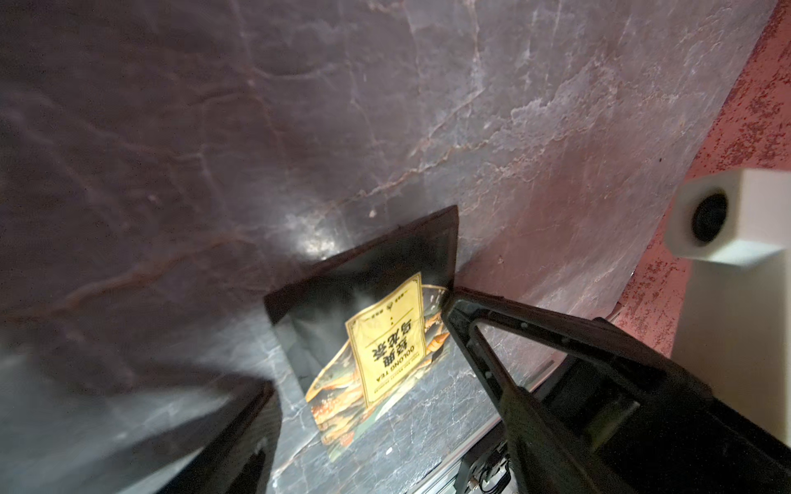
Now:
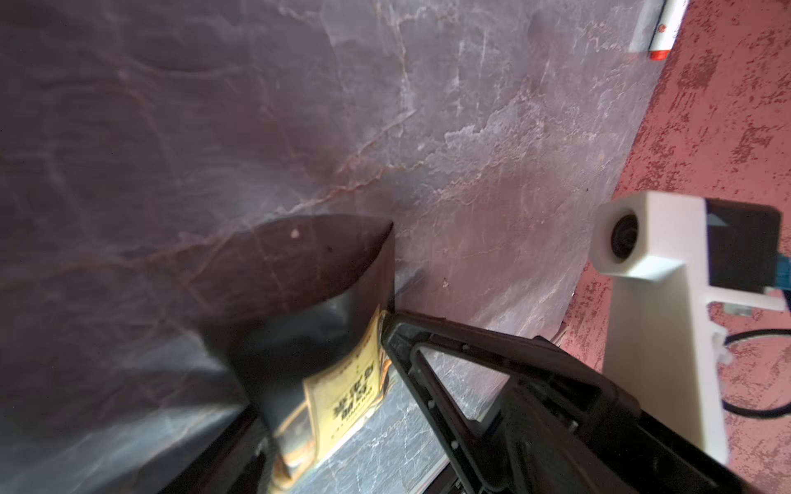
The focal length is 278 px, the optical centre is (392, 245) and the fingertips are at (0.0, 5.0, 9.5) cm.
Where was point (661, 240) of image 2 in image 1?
[755, 223]
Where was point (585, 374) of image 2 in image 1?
[651, 358]
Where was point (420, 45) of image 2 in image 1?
[494, 20]
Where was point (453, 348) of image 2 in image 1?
[512, 325]
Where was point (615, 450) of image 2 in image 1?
[679, 434]
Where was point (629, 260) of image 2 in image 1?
[713, 244]
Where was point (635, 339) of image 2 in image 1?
[712, 326]
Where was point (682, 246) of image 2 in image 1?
[781, 230]
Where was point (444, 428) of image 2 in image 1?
[499, 395]
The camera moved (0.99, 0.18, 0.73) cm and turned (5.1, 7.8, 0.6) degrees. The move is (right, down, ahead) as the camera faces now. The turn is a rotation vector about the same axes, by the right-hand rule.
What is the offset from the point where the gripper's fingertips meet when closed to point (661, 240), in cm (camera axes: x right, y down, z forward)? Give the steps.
In image 1: (755, 223)
Lens distortion: small
Corrected for the turn = (755, 223) rotated by (-5.1, -7.8, -0.6) degrees = (667, 246)
Disparity in x = 667 − 661 = 6 px, too small to triangulate
Estimated depth ≈ 10.0 cm
Right of the camera = (x − centre x) × depth ÷ focal length = (661 − 392) × 10.0 ÷ 278 = 9.7 cm
Down from the camera = (y − centre y) × depth ÷ focal length = (240 − 245) × 10.0 ÷ 278 = -0.2 cm
Offset = (right, down, depth) − fingertips = (9.7, -0.2, 10.0) − (0.0, 5.0, 9.5) = (9.7, -5.2, 0.5) cm
If I closed now, would that point be between the fingertips? no
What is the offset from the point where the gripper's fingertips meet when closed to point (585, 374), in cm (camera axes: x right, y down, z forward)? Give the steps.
In image 1: (651, 358)
Lens distortion: small
Corrected for the turn = (651, 358) rotated by (-5.1, -7.8, -0.6) degrees = (597, 371)
Disparity in x = 597 − 585 = 12 px
Pixels from centre = 597 − 392 = 205 px
Depth = (focal length × move right − pixels from centre × move ahead) ÷ disparity = (278 × 0.99 − 205 × 0.73) ÷ 12 = (275.22 − 149.65) ÷ 12 = 125.57 ÷ 12 = 10.5 cm
Right of the camera ≈ 7.3 cm
Down from the camera ≈ 4.6 cm
Offset = (right, down, depth) − fingertips = (7.3, 4.6, 10.5) − (0.0, 5.0, 9.5) = (7.3, -0.4, 1.0) cm
If I closed now, would that point be between the fingertips? no
